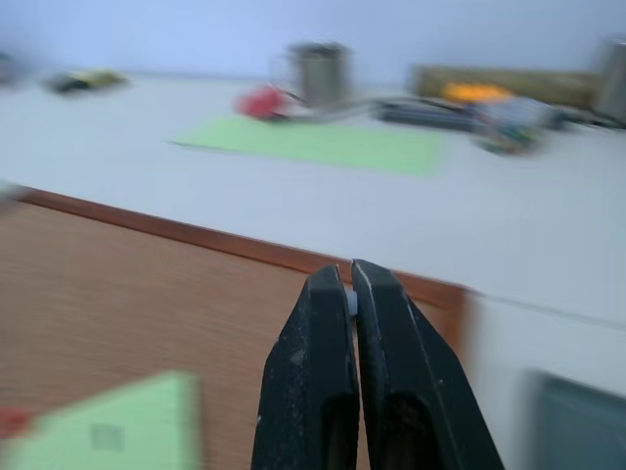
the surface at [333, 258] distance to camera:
9 inches
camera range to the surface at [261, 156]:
15 inches
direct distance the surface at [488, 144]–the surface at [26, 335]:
16 inches
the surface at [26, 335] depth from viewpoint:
8 inches
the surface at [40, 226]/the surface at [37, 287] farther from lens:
The surface at [40, 226]
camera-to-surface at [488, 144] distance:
15 inches
